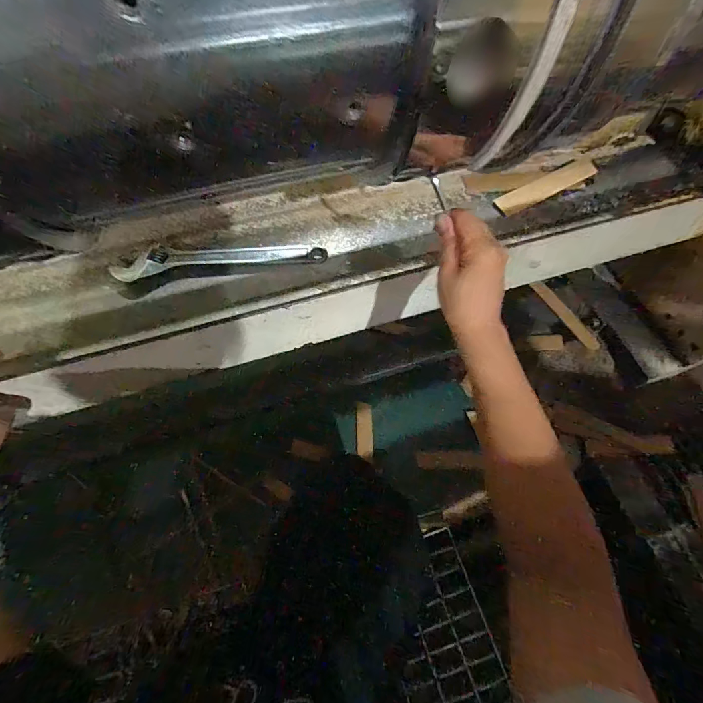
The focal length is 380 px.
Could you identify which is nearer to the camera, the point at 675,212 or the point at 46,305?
the point at 46,305

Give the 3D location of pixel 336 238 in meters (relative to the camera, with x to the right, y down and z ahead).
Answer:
(-0.023, -0.170, 0.569)

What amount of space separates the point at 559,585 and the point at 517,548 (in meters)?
0.04

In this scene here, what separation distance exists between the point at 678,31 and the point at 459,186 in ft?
1.38

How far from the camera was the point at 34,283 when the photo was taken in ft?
1.68

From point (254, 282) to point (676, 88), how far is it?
773 mm

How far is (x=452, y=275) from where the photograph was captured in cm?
34.6

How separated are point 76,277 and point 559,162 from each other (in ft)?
2.53

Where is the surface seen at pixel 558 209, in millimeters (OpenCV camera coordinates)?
(335, -229, 611)

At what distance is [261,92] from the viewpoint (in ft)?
0.75

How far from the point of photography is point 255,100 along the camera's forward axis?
232 mm

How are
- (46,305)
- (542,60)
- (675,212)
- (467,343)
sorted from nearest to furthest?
1. (542,60)
2. (467,343)
3. (46,305)
4. (675,212)

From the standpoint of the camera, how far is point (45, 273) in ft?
1.70

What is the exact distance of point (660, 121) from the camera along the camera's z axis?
66.5 cm

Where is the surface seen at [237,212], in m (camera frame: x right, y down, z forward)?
(-0.170, -0.207, 0.563)

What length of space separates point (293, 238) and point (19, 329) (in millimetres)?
383

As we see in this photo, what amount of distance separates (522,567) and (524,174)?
0.59 metres

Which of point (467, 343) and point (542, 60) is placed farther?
point (467, 343)

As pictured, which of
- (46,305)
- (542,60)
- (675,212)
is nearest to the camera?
(542,60)

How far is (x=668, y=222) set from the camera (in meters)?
0.62

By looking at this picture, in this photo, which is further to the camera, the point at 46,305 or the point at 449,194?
the point at 449,194

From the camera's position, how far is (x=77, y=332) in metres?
0.49

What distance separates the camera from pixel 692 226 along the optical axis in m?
0.64
